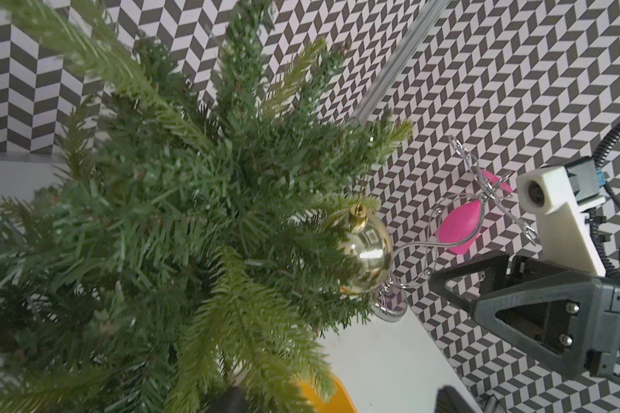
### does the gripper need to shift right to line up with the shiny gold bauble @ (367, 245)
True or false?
True.

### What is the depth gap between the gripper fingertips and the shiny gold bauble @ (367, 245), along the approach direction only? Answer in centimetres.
11.3 cm or so.

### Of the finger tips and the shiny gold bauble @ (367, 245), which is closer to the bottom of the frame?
The finger tips are closer to the bottom edge than the shiny gold bauble @ (367, 245).

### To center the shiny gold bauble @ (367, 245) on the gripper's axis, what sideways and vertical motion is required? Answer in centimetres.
The gripper should go 3.2 cm right and 2.5 cm down.

